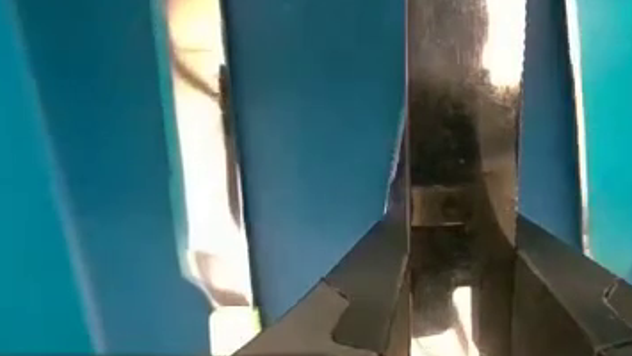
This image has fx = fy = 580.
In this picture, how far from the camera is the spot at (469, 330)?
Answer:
89 mm
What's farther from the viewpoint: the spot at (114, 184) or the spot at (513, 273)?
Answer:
The spot at (114, 184)
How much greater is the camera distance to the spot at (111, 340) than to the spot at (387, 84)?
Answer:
36 mm
